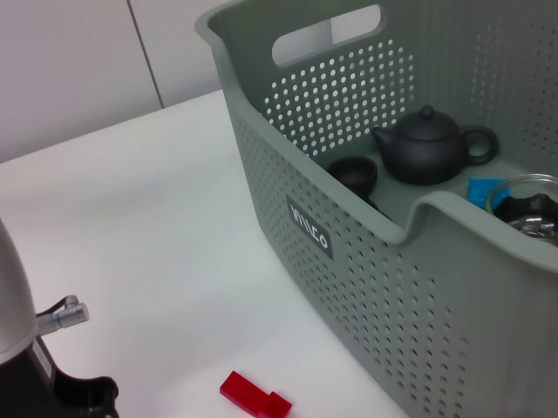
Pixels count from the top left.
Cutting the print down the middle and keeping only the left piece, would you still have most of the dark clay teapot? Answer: no
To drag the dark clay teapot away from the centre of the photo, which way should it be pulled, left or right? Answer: right
